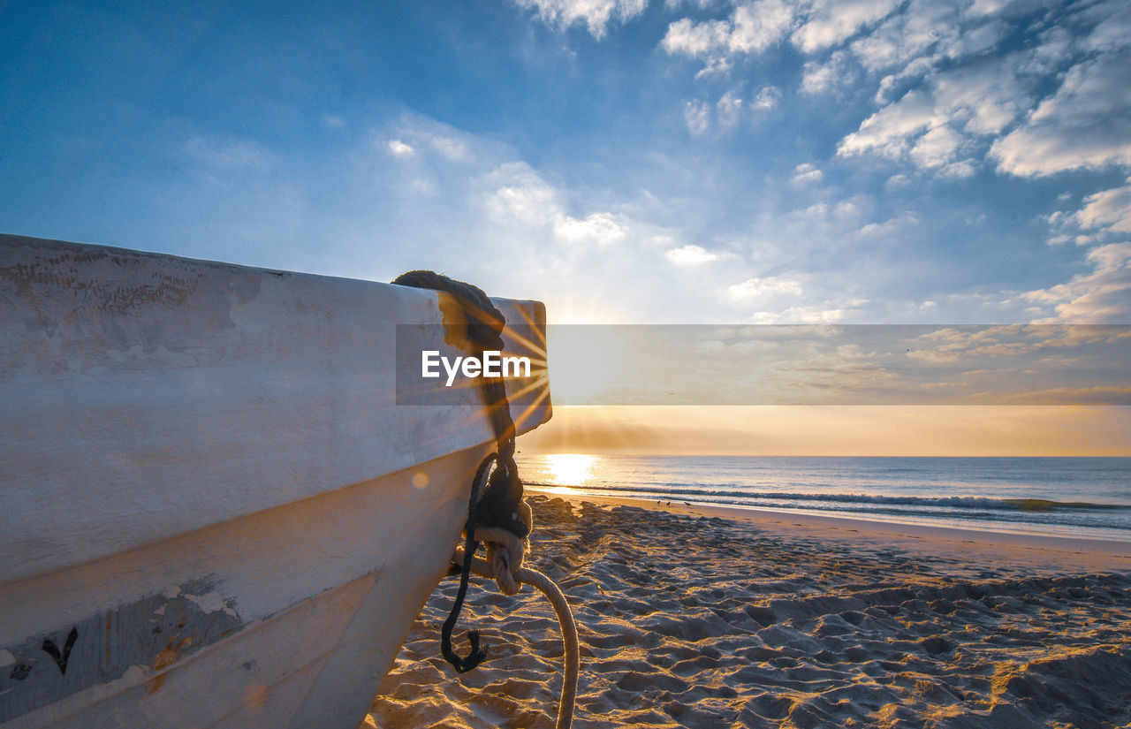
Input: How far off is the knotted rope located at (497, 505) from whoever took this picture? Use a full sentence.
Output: Seen from the camera, the knotted rope located at (497, 505) lies at a depth of 101.4cm.
